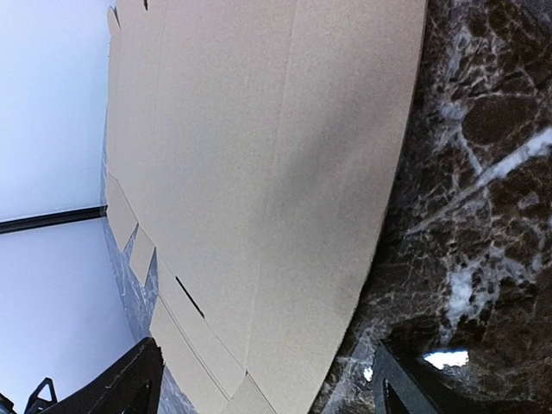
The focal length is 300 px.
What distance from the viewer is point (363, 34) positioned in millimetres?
83

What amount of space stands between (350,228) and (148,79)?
269 millimetres

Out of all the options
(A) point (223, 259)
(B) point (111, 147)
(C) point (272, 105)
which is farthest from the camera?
(B) point (111, 147)

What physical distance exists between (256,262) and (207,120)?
92mm

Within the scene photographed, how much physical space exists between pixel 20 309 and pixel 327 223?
3.235ft

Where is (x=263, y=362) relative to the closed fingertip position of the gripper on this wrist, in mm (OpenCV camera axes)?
(-3, 42, 68)

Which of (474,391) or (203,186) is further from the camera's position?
(203,186)

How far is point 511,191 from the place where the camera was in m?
0.057

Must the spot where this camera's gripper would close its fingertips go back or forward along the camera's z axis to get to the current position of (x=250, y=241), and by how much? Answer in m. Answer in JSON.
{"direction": "forward", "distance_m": 0.061}

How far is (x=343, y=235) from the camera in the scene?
0.104 metres

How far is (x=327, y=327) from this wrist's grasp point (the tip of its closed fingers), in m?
0.031

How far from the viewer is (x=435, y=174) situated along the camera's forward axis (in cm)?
7.4

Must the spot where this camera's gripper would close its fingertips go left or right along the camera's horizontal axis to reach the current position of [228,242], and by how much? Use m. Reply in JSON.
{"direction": "left", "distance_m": 0.024}

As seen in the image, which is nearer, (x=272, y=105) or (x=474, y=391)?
(x=474, y=391)

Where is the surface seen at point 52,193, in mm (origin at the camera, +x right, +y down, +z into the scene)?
(-647, -42, 723)

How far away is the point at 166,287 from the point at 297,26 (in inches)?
11.32

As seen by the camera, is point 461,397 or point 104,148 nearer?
point 461,397

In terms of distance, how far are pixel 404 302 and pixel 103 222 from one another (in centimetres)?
95.6

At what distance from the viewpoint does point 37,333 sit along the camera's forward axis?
0.638 m

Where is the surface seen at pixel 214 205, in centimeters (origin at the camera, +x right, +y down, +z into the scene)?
(-3.4, -0.1, 18.2)

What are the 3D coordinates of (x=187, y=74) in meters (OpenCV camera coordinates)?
(-0.058, -0.096, 0.193)

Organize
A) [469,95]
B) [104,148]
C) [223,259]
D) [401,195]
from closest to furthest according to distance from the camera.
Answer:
1. [469,95]
2. [401,195]
3. [223,259]
4. [104,148]

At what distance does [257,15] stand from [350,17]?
0.191 ft

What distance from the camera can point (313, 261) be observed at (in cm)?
11.8

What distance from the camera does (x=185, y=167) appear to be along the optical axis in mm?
211

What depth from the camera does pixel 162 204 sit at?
0.270m

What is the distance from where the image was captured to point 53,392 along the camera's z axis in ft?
1.306
